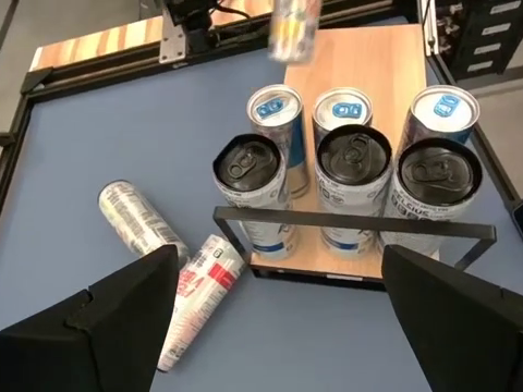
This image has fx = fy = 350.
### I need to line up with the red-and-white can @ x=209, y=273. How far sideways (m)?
0.055 left

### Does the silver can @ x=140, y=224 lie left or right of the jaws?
left

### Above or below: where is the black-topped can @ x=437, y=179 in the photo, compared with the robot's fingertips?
above

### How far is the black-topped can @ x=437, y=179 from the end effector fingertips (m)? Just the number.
0.186

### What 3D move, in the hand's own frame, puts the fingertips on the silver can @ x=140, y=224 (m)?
0.149 left, 0.130 down, 0.314 forward

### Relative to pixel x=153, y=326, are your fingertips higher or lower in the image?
higher

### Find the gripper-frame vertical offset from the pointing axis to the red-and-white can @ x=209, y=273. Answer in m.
0.161 down

